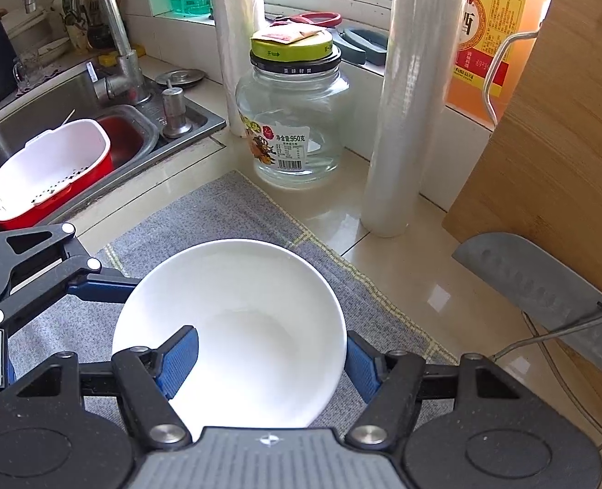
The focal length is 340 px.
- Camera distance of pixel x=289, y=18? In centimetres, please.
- The camera is 39.1 centimetres from pixel x=289, y=18.
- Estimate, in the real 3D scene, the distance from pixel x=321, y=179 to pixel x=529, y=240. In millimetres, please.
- Around 219 millimetres.
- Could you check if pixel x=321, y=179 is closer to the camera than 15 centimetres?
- No
